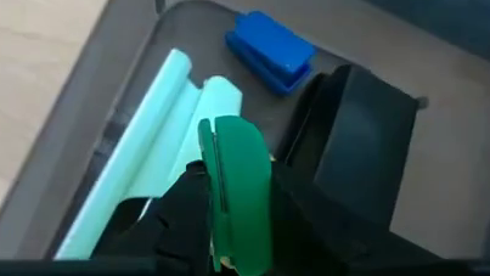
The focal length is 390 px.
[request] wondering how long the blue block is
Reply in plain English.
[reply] It's about 3.8 centimetres long.
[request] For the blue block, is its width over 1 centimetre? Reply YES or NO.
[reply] YES.
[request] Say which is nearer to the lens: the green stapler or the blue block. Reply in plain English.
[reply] It's the green stapler.
